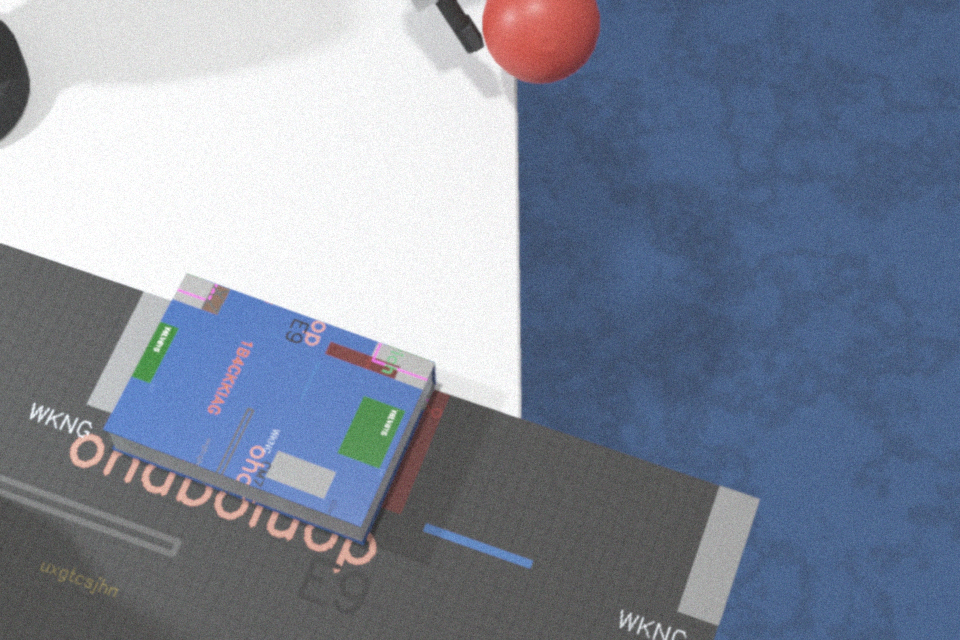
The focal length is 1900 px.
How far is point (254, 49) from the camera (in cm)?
134.8
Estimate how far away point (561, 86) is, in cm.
227.0
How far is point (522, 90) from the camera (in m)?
2.267
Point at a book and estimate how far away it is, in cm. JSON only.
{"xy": [273, 407], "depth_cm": 118.5}
